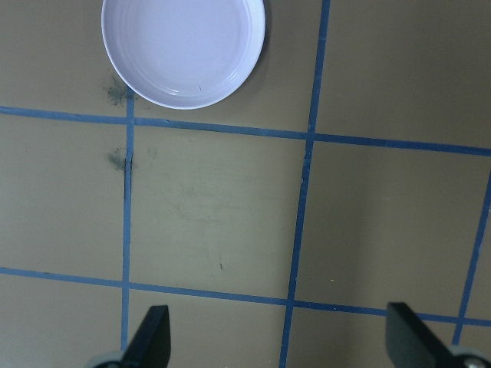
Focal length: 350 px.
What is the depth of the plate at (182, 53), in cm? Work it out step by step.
Actual size ≈ 18.6 cm
Opposite edges: (108, 54), (258, 54)
Size in the image = 258 − 108 = 150 px
Depth = focal length × actual size ÷ size in the image = 350 × 18.6 ÷ 150 = 43.4 cm
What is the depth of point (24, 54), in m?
0.47
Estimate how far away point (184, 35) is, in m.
0.45
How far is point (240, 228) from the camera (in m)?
0.50
